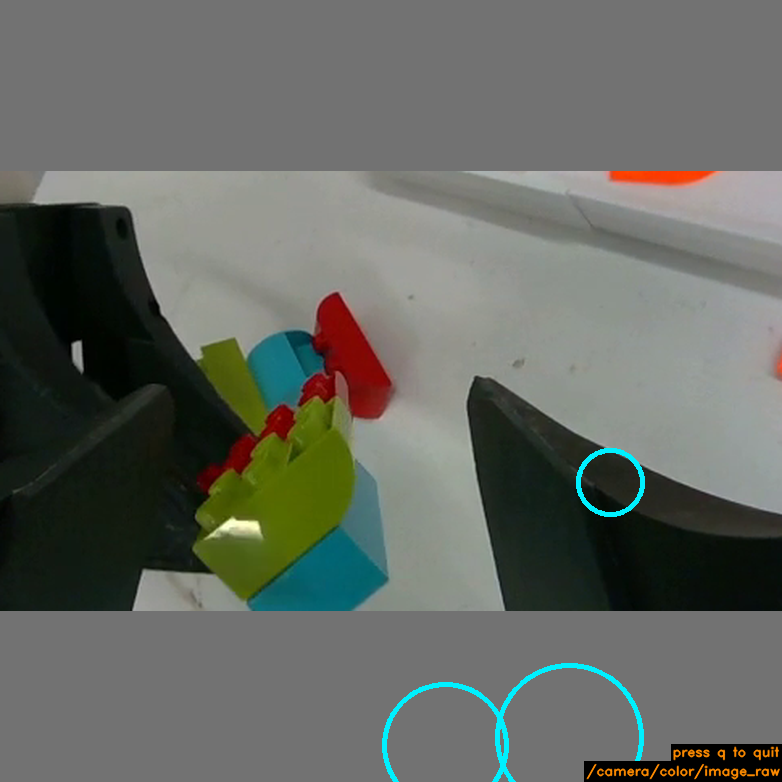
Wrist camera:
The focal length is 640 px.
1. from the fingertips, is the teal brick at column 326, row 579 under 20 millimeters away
no
